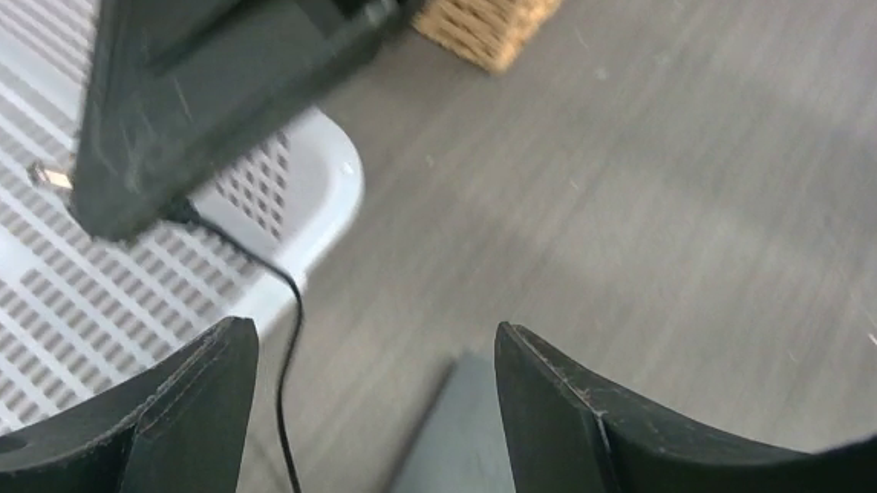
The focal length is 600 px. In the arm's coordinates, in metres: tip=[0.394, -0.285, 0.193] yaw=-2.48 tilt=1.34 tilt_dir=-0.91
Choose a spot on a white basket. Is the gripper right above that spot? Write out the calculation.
White basket: at (25, 317)
Spot straight below the gripper: (373, 453)
Error right in the image ~ -0.187 m
Error up in the image ~ 0.067 m
Image right, in the arm's axes = (cos(yaw), sin(yaw)) = (cos(-2.48), sin(-2.48)) = (-0.789, -0.614)
Image up, in the arm's axes = (-sin(yaw), cos(yaw)) = (0.614, -0.789)
Move = error right * image right + error up * image up = -0.187 * (-0.789, -0.614) + 0.067 * (0.614, -0.789) = (0.189, 0.062) m
Target = tip + move = (0.394, -0.285) + (0.189, 0.062) = (0.583, -0.223) m
Length of the move = sqrt(0.189**2 + 0.062**2) = 0.199 m
Lined up (within 0.02 m)? 0.199 >= 0.02, so no
